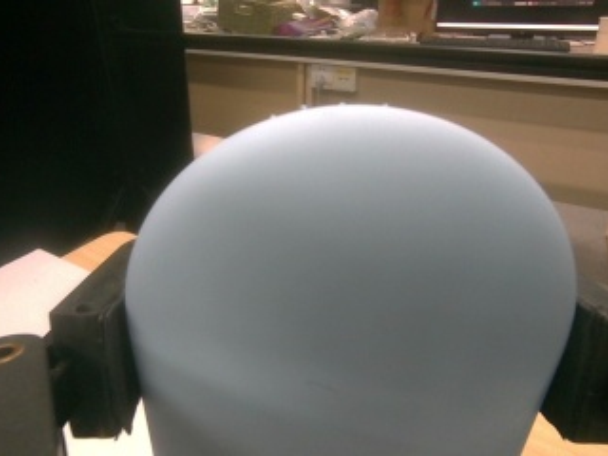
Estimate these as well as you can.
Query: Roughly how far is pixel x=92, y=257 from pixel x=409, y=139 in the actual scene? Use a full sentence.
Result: As the crow flies, pixel x=92, y=257 to pixel x=409, y=139 is 18.1 inches.
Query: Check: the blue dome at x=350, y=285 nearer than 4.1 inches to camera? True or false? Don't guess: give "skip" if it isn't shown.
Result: true
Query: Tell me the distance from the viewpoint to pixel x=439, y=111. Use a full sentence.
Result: The z-distance from the camera to pixel x=439, y=111 is 56.5 inches.
